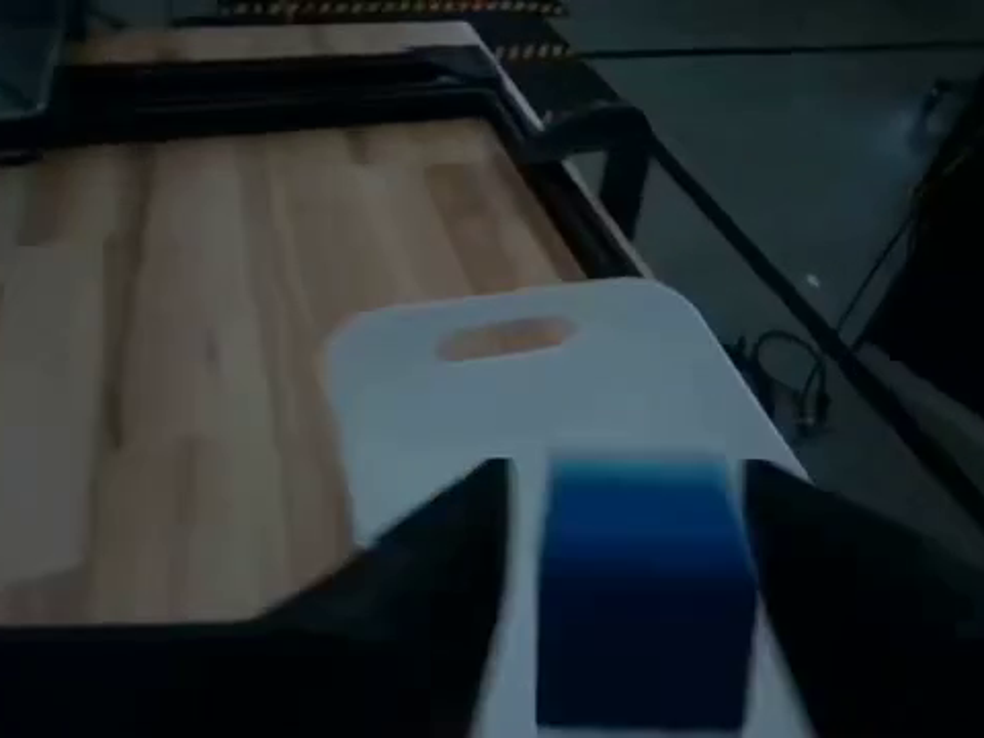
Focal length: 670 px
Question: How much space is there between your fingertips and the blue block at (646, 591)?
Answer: 0.026 m.

